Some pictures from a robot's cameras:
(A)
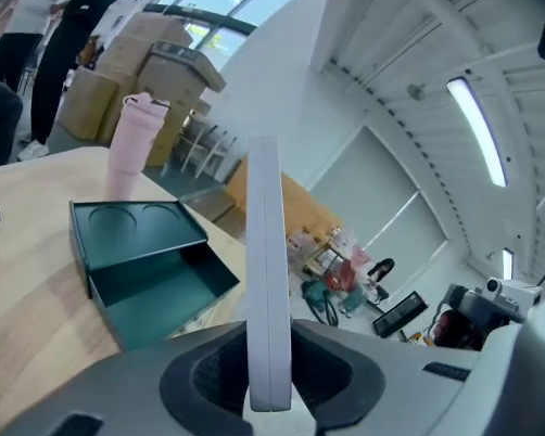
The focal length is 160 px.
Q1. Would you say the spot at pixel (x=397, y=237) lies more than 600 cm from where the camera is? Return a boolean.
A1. False

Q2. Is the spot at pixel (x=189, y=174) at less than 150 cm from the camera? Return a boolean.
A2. False

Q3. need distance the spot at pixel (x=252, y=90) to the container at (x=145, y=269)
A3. 306 cm

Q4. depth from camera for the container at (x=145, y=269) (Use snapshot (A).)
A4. 25 cm

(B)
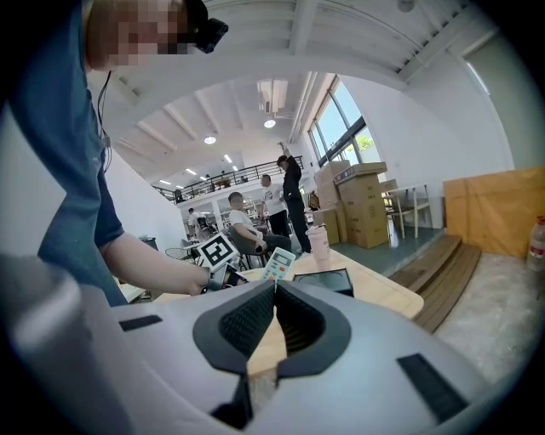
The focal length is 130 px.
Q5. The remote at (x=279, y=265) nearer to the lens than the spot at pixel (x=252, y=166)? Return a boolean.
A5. True

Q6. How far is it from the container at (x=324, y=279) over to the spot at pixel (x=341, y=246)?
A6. 192 cm

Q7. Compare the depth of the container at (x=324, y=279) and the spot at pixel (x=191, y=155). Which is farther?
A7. The spot at pixel (x=191, y=155)

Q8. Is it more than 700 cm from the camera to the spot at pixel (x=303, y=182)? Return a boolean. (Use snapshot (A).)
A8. False

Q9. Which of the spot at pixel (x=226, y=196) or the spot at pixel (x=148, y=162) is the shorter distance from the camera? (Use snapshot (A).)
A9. The spot at pixel (x=148, y=162)

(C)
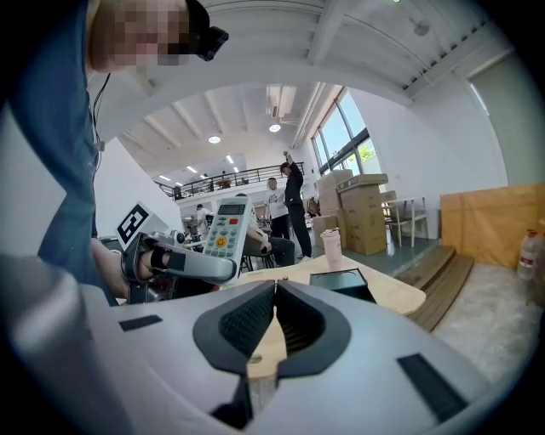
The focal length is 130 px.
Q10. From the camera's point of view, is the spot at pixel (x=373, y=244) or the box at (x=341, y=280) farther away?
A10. The spot at pixel (x=373, y=244)

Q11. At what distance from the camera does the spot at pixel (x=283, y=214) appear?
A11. 266 cm

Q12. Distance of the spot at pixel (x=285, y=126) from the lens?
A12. 614 cm

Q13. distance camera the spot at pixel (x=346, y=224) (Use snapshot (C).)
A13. 230 cm

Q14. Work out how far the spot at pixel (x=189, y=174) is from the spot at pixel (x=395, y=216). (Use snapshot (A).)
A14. 373 cm

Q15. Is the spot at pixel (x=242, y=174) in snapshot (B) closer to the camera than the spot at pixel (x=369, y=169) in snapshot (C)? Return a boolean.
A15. False

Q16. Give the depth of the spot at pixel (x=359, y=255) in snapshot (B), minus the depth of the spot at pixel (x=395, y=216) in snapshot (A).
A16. -129 cm

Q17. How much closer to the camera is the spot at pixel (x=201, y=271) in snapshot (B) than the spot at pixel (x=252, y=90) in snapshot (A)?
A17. 213 cm

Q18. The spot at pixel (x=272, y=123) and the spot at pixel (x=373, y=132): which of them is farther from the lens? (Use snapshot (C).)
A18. The spot at pixel (x=272, y=123)

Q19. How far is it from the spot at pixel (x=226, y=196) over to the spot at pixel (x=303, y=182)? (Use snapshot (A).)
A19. 131 cm

